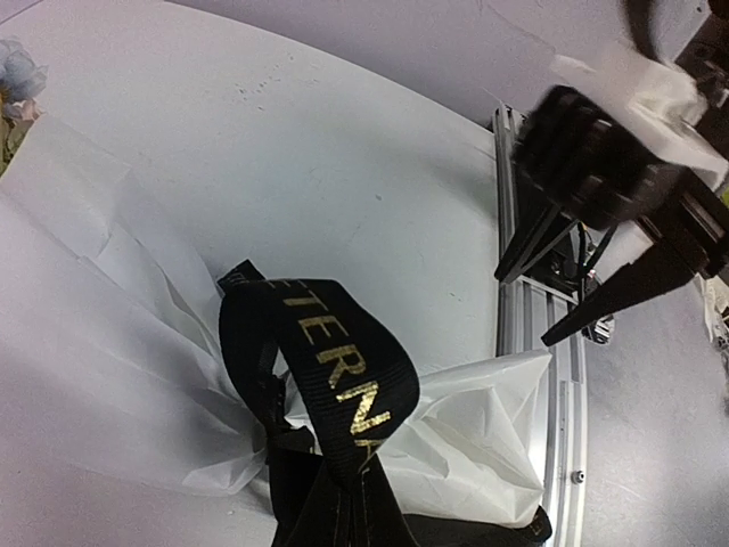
So is the point at x=207, y=73 further from the camera than 20 cm, would you say? Yes or no? Answer: yes
Compute the depth difference, the point at x=123, y=22 minus the point at x=324, y=203. In cm, please. Answer: 5.3
So how far away from us is the point at x=190, y=56 in this picture? In cm, please. Answer: 36.7
Which sits in front relative to the camera, the point at x=606, y=303 or the point at x=635, y=378? Answer: point at x=606, y=303
